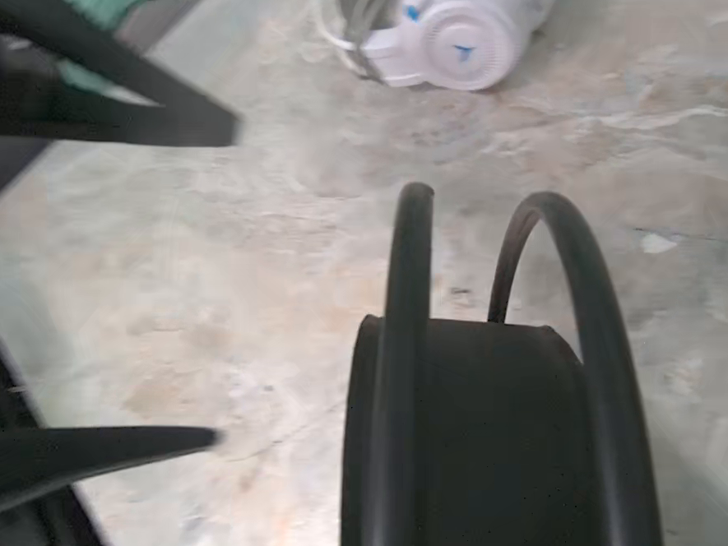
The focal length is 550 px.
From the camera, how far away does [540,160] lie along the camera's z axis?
16.13 inches

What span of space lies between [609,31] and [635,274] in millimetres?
207

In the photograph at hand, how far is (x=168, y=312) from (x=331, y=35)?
257 mm

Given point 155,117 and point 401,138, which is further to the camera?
point 401,138

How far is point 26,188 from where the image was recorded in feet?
2.157

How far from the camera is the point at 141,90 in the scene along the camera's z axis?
0.544ft

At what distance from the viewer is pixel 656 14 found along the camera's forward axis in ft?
1.369

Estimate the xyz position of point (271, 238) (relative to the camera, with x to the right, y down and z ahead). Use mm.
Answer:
(-71, -27, 494)

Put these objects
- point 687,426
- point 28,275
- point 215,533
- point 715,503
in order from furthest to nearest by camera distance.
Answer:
point 28,275
point 215,533
point 687,426
point 715,503

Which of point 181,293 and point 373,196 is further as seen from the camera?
point 181,293

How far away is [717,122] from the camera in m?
0.358

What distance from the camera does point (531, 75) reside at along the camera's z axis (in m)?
0.446

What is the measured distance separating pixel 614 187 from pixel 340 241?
216mm

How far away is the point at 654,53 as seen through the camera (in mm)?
404

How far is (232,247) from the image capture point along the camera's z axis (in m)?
0.508

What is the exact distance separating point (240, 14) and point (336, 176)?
0.833 feet

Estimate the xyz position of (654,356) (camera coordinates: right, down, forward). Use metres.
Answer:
(0.182, 0.049, 0.318)

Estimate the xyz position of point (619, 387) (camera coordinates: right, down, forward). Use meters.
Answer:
(0.033, 0.014, 0.066)

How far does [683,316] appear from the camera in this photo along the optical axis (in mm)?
318

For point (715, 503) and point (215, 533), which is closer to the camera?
point (715, 503)

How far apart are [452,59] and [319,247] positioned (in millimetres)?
173

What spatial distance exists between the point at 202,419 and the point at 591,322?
41.3 centimetres

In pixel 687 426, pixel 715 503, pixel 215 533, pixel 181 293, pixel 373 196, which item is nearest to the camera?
pixel 715 503
